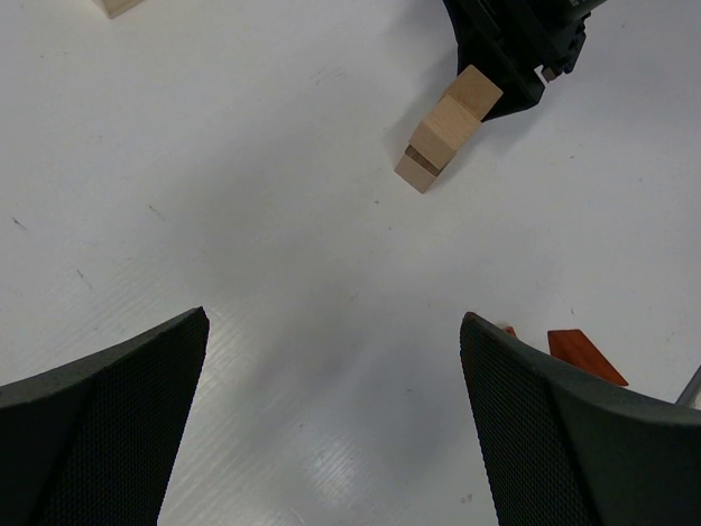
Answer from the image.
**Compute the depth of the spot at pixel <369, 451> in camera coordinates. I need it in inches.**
11.7 inches

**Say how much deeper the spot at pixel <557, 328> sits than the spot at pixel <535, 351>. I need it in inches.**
9.3 inches

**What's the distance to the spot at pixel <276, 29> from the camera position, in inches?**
14.2 inches

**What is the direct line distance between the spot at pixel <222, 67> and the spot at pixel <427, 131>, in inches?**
6.9 inches

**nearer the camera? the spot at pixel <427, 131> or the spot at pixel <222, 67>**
the spot at pixel <427, 131>

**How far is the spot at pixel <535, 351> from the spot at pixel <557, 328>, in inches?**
10.4 inches

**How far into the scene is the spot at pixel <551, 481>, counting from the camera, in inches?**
3.2 inches

